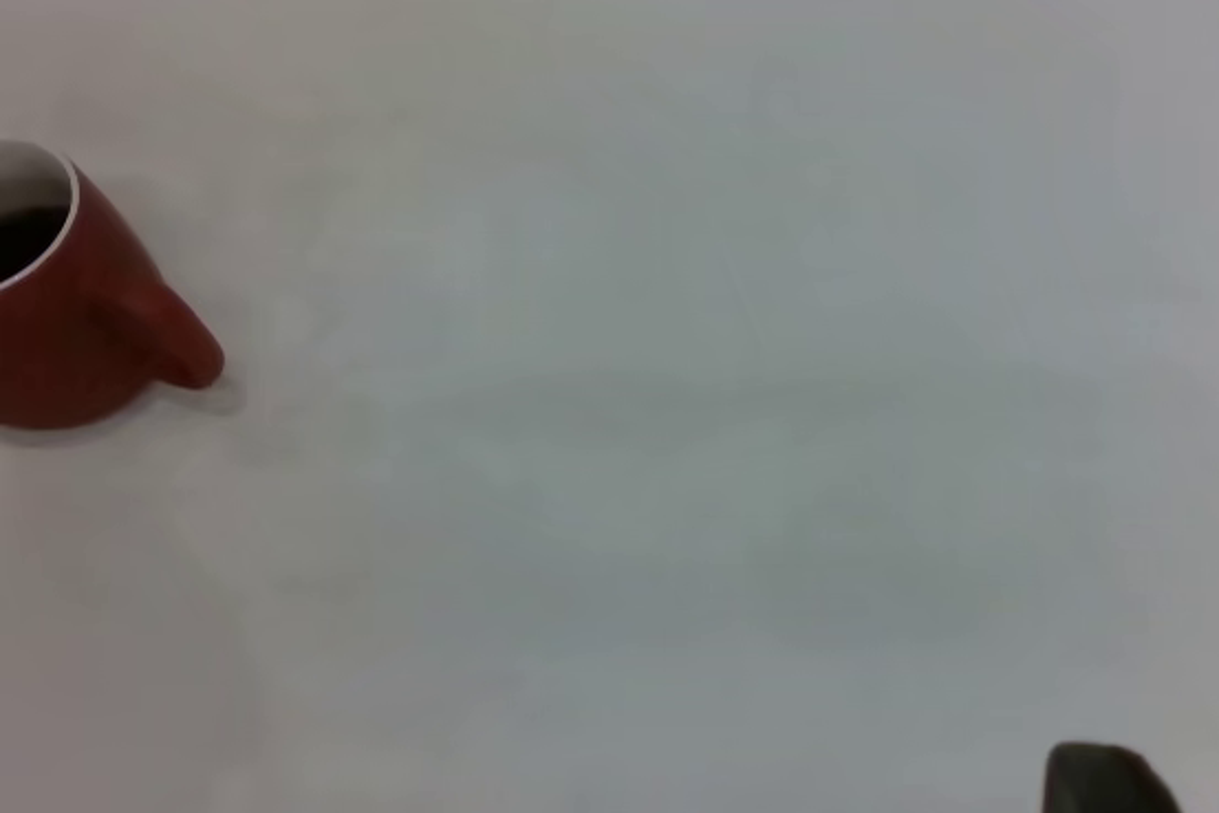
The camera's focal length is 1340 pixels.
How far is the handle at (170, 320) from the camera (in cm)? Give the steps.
Real size ≈ 2.3 cm
Opposite edges: (141, 347), (186, 306)
Size in pixels = sqrt((186 - 141)^2 + (347 - 306)^2) = 61 px
Depth = focal length * real size / size in pixels = 1340 * 2.3 / 61 = 50.5 cm
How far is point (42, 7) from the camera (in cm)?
67.9
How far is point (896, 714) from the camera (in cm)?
49.1
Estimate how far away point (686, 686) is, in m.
0.50
